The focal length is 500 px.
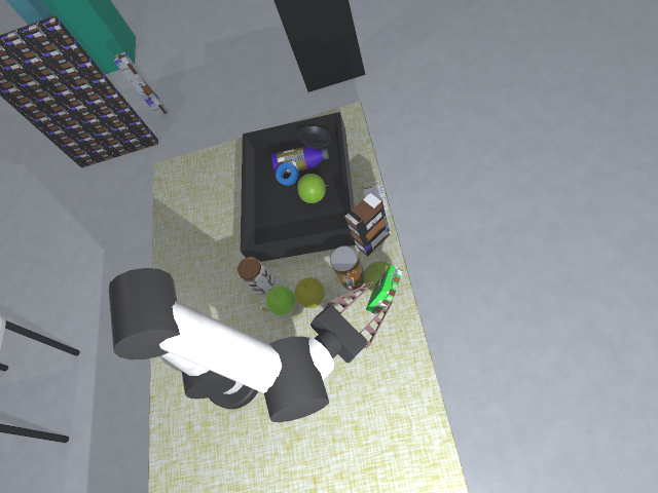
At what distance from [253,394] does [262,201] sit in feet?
1.809

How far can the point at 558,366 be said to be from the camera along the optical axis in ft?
5.846

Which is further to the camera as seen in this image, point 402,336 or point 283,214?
point 283,214

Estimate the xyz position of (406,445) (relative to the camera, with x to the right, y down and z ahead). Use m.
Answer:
(0.164, 0.422, 1.049)

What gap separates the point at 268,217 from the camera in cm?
140.4

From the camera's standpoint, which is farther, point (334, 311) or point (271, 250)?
point (271, 250)

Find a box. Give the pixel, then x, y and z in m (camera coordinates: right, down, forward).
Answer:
(384, 290), at (0.110, 0.087, 0.990)

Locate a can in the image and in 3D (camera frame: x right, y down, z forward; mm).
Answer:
(348, 267), at (44, 48, 1138)

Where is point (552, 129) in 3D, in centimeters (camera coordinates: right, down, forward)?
(101.2, -52.8, 223.9)

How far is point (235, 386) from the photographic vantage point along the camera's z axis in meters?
1.138

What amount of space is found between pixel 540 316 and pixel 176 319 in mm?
1510

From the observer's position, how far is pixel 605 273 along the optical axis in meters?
1.893

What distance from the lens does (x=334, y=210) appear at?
4.471 feet

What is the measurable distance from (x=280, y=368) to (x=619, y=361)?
1.445 metres

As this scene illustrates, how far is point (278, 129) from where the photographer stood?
4.786 ft

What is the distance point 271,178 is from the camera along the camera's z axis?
1467 mm

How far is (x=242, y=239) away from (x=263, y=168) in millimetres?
289

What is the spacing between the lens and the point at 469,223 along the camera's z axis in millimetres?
2124

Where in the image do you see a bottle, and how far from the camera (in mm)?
(300, 158), 1402 mm
